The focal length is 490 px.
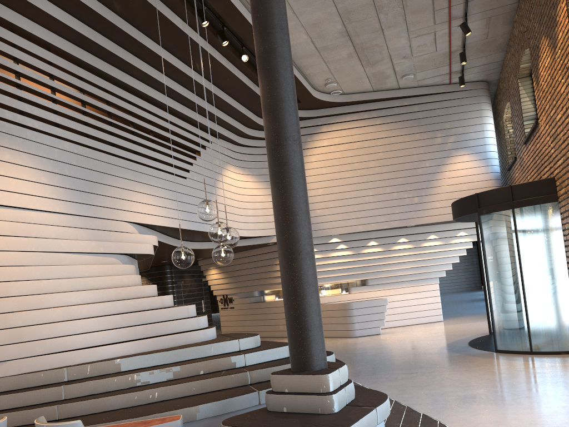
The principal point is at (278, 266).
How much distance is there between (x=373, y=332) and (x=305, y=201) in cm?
839

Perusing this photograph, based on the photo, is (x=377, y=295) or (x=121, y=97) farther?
(x=377, y=295)

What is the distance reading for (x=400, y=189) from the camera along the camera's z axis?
12.6 meters

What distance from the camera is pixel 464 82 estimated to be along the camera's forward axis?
11.7 m

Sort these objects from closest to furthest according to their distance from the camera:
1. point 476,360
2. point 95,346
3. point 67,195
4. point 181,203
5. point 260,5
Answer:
point 260,5 → point 95,346 → point 67,195 → point 476,360 → point 181,203

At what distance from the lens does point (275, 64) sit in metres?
4.94

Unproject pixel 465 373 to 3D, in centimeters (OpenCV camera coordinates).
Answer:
(271, 155, 709)

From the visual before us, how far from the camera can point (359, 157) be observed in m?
12.7

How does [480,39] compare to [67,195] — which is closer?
[67,195]

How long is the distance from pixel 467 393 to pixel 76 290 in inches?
203

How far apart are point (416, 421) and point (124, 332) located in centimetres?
375

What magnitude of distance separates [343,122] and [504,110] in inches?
158

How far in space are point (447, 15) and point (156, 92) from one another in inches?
218

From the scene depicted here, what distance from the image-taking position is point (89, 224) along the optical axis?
23.4 ft

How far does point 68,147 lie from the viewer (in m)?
6.90

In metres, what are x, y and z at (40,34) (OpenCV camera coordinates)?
(-3.19, -3.11, 6.55)

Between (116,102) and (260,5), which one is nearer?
(260,5)

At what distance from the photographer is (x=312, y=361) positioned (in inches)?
190

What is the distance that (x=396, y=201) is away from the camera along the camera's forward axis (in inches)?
496

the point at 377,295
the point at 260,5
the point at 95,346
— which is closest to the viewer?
the point at 260,5

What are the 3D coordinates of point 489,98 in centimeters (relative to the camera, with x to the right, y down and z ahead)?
(541, -432, 1257)

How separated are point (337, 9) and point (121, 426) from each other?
24.2 ft

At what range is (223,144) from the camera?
1185 cm
